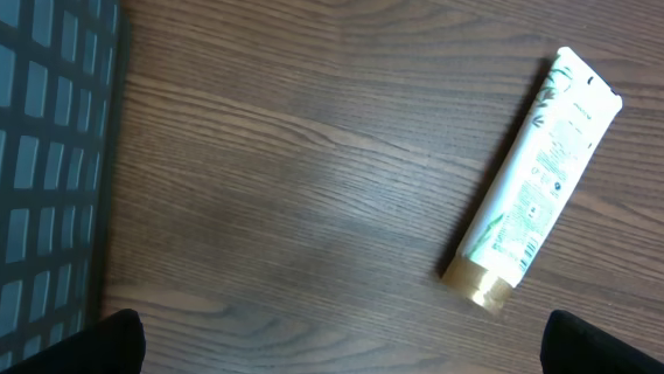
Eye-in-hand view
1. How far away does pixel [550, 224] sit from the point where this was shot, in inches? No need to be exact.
11
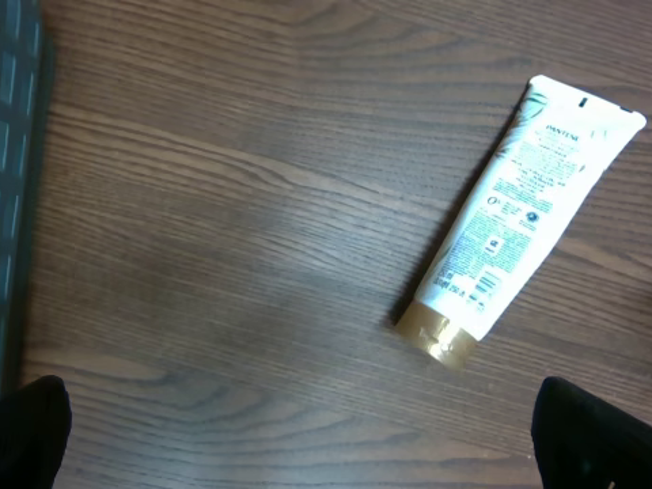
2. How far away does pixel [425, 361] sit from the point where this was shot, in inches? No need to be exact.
13
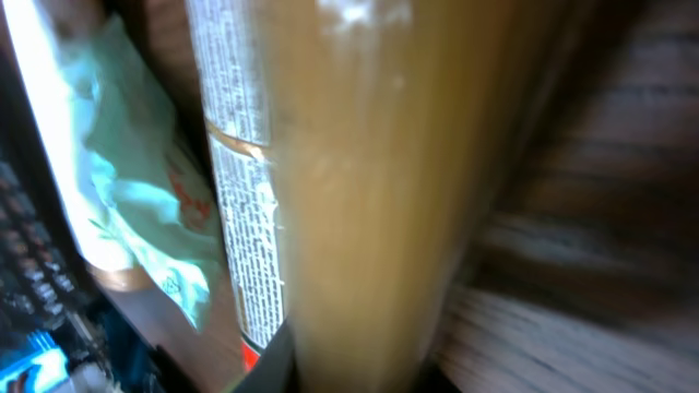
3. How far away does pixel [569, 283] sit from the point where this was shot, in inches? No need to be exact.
3
